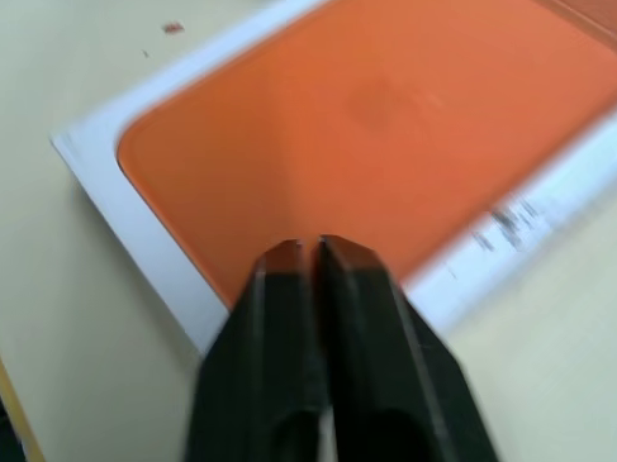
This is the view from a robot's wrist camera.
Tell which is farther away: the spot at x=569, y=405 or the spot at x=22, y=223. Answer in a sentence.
Of the two, the spot at x=569, y=405 and the spot at x=22, y=223, the farther is the spot at x=22, y=223.
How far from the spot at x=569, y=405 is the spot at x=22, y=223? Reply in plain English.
Straight-line distance, the spot at x=22, y=223 to the spot at x=569, y=405: 146 millimeters.
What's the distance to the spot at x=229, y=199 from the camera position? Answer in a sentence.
Measured from the camera, the spot at x=229, y=199 is 112 millimeters away.
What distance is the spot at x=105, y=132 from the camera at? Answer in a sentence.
From the viewpoint of this photo, the spot at x=105, y=132 is 121 millimeters away.
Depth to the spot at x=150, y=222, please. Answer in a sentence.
From the viewpoint of this photo, the spot at x=150, y=222 is 109 millimeters away.
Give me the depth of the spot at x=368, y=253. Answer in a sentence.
The spot at x=368, y=253 appears at a camera distance of 85 millimeters.
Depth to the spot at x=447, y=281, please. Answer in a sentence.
The range from the camera to the spot at x=447, y=281 is 104 millimeters.
